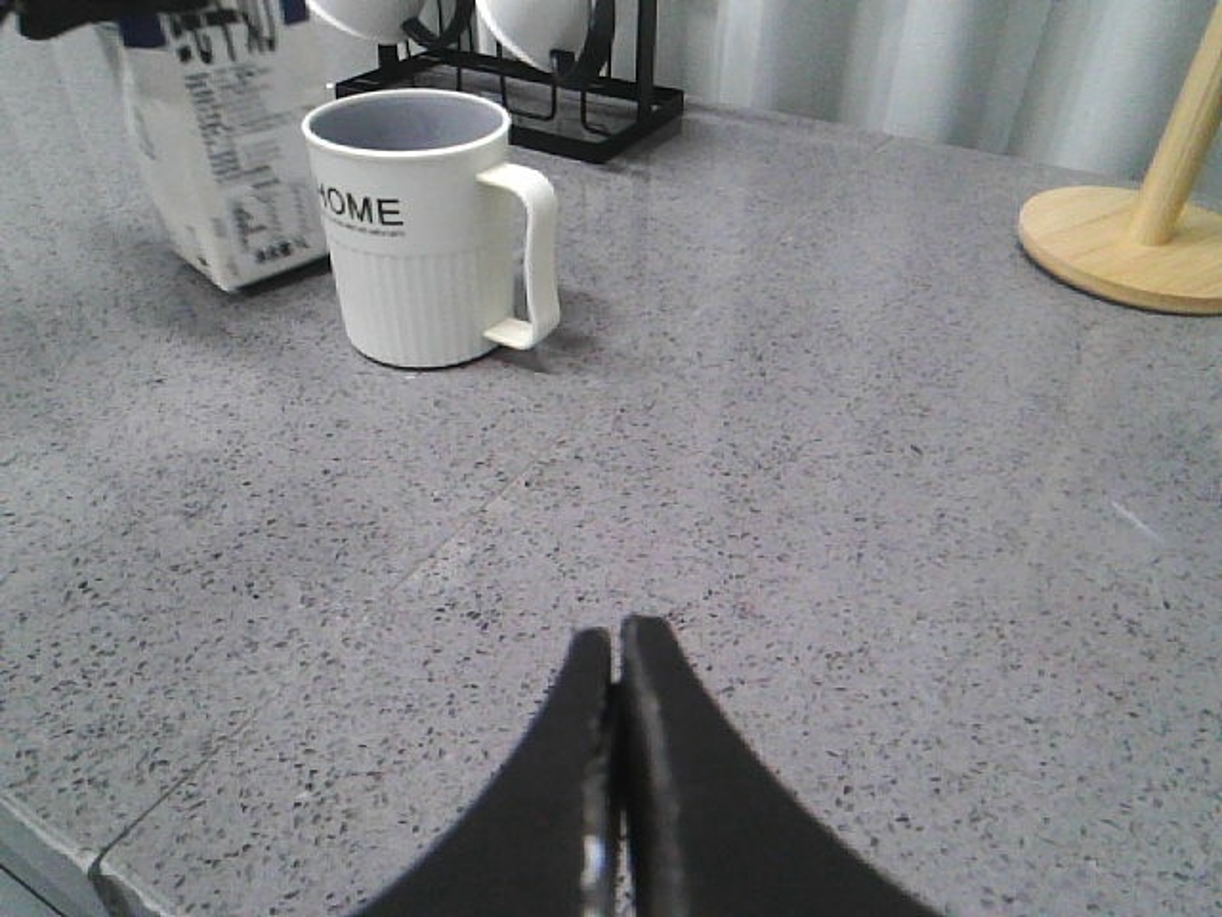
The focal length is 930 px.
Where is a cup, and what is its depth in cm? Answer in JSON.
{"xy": [417, 182], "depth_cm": 33.8}
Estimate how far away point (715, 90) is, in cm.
70.8
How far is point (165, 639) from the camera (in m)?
0.277
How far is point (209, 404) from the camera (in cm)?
37.6
